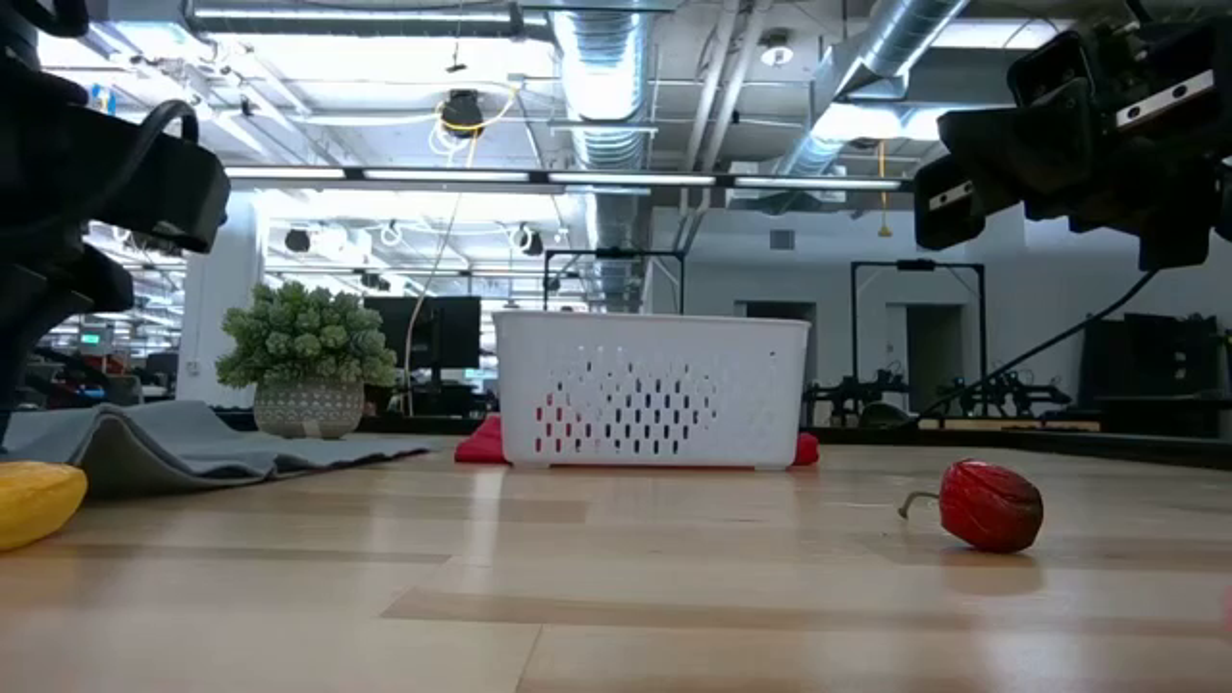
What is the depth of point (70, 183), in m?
0.214
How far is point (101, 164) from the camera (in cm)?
21.8
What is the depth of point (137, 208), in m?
0.222
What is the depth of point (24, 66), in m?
0.218
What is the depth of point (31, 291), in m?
0.217
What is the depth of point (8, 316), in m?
0.216
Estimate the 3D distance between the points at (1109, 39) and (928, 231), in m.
0.145
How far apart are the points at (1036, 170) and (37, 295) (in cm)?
47.0
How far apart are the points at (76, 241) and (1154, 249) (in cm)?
62.1
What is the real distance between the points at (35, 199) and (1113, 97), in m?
0.521
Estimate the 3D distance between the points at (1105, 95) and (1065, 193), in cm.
5.6
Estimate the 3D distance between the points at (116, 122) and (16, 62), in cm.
3.4
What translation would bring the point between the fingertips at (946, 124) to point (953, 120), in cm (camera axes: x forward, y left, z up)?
-0.6, -0.1, 0.0
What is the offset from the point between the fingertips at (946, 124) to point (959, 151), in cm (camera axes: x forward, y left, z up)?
0.7, -1.1, -1.3
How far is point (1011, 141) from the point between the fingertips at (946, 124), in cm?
3.5
